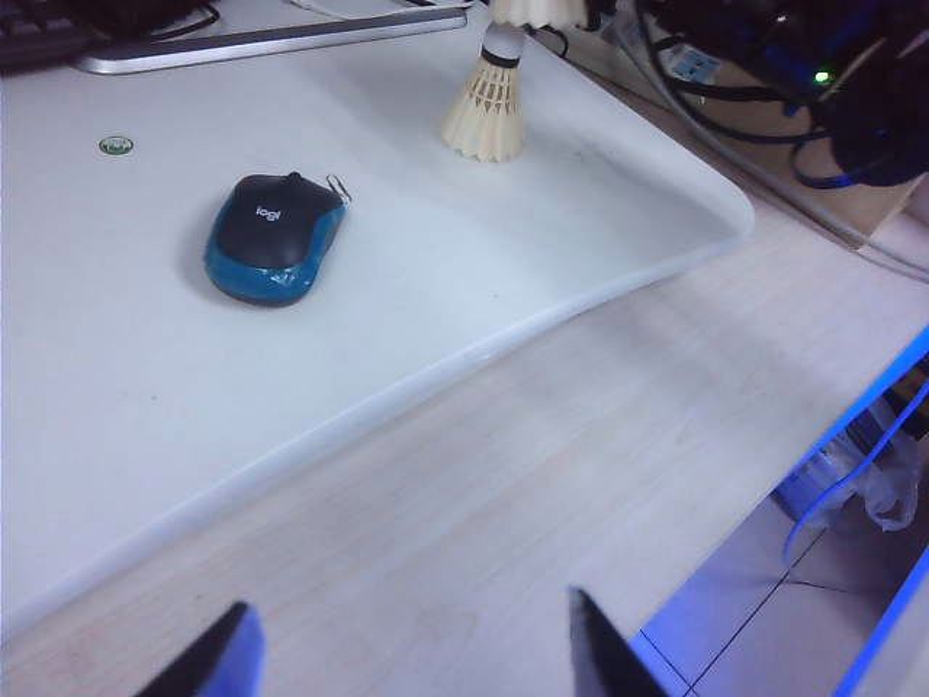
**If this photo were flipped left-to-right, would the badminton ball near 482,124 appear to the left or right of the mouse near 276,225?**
Left

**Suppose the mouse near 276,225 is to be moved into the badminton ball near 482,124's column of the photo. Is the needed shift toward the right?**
Yes

